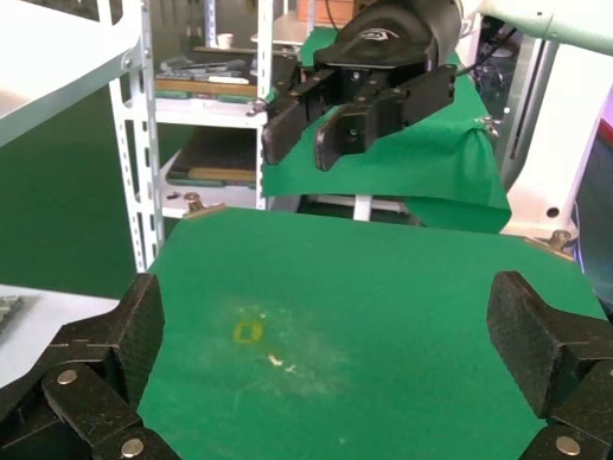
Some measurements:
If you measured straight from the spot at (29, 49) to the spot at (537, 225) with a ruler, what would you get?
~2.03 metres.
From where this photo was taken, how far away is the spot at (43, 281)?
~2.00 metres.
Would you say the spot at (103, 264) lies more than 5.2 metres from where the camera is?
No.
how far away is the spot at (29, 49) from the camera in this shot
~0.53 metres.
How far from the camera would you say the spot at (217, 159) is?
~2.13 metres.
